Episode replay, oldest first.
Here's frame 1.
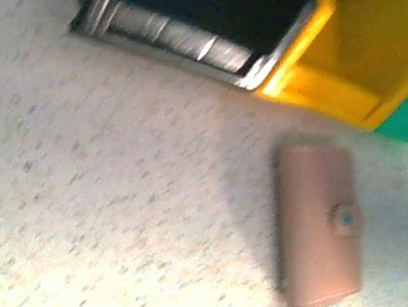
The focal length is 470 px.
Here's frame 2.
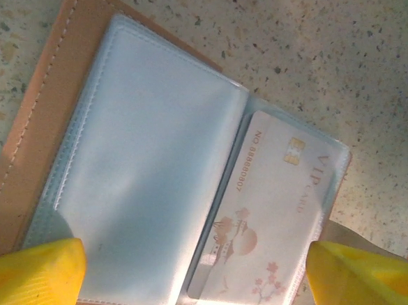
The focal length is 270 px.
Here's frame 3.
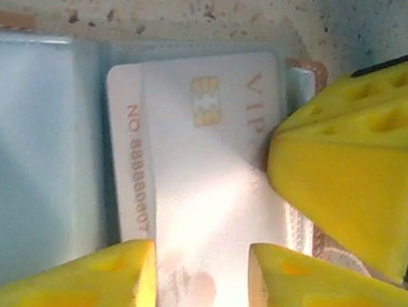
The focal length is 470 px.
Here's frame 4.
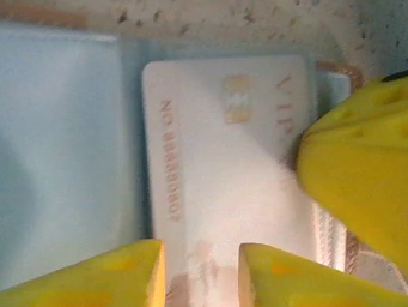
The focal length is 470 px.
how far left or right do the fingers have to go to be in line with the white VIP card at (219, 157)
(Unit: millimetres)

Right 4 millimetres.

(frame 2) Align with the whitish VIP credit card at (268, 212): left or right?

Right.

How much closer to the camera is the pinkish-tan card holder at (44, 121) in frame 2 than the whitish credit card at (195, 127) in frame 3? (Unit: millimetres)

23 millimetres.

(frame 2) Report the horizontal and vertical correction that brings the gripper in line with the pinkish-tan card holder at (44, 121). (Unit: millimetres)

Left 49 millimetres, then up 43 millimetres.

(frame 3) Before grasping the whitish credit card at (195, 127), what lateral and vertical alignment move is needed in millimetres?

Left 2 millimetres, then up 16 millimetres.

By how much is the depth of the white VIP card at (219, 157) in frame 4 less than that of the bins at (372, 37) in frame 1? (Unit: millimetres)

250 millimetres.

